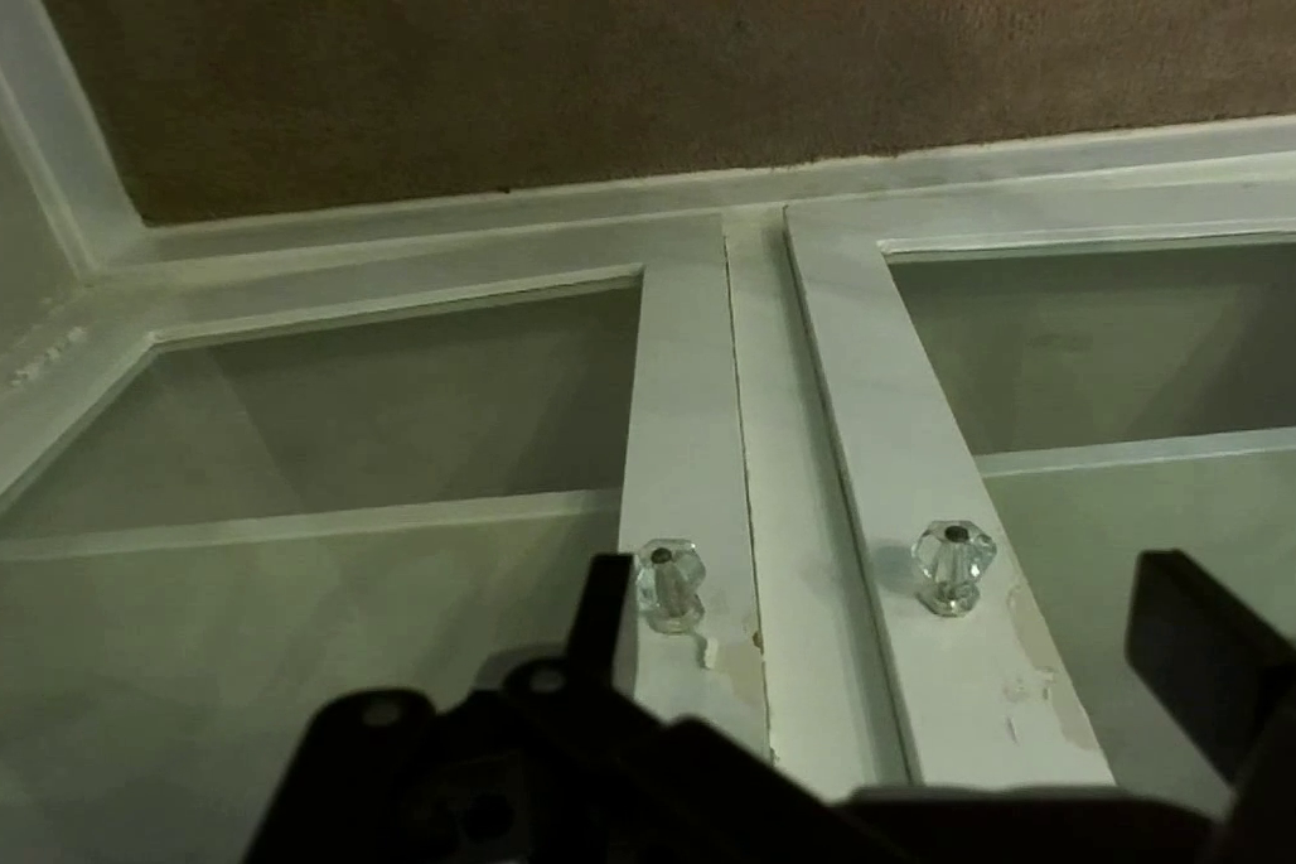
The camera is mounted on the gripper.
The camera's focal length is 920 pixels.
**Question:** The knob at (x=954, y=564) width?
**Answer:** ~2.7 centimeters.

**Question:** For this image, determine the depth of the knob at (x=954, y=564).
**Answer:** ~33.7 centimeters.

